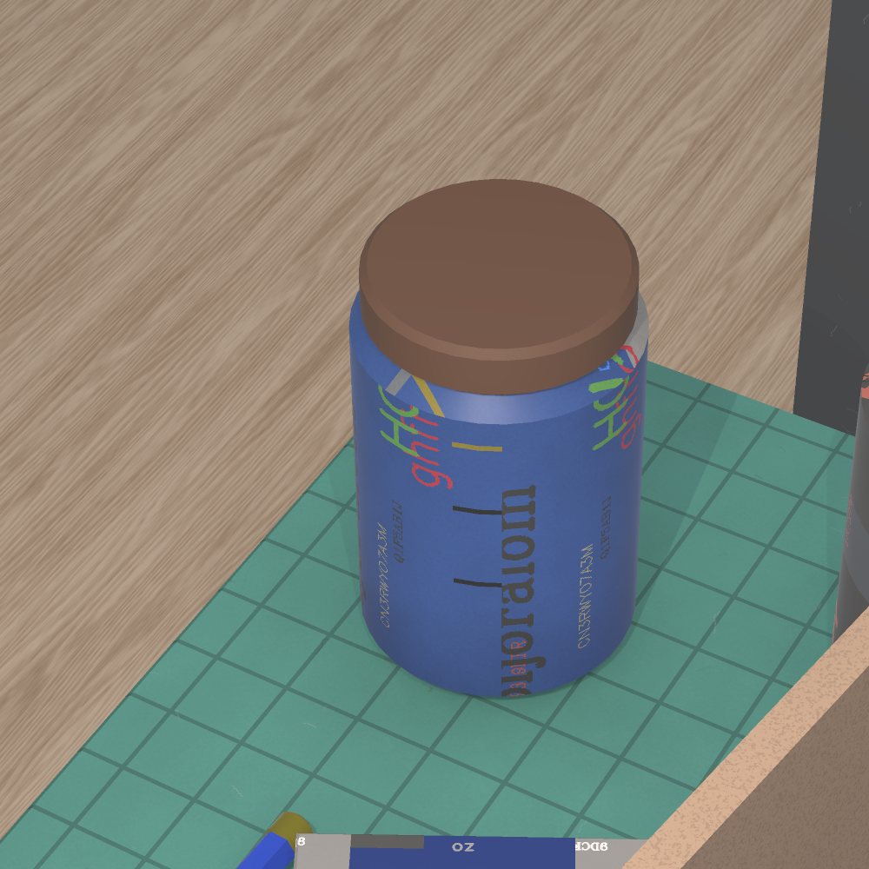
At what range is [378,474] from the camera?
2.481ft

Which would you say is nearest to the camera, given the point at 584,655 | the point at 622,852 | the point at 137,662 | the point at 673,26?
the point at 622,852

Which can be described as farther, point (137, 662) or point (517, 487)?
point (137, 662)

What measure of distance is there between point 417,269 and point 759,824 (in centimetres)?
21.5

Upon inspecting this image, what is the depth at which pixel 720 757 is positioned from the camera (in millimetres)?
781

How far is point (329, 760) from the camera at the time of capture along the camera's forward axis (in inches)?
30.80

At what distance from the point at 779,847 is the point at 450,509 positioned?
188 mm

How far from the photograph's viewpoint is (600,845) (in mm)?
720

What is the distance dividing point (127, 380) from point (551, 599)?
4.752 feet

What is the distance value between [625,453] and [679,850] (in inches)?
8.73

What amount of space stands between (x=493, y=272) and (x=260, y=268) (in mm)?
1558

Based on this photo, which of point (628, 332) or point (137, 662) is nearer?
point (628, 332)

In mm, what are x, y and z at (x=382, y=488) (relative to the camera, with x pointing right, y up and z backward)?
(-13, -14, -758)

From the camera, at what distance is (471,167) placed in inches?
93.33

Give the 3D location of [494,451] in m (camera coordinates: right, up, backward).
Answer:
(0.015, -0.004, -0.729)

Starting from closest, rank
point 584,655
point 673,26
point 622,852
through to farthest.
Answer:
point 622,852, point 584,655, point 673,26

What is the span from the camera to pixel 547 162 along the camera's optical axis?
7.787 ft

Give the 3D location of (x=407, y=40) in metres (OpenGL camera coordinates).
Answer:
(-0.022, 0.331, -2.497)

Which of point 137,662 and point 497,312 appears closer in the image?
point 497,312

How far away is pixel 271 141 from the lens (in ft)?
7.869

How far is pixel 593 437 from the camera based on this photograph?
2.415ft

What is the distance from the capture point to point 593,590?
775 millimetres

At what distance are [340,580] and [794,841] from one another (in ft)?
0.874
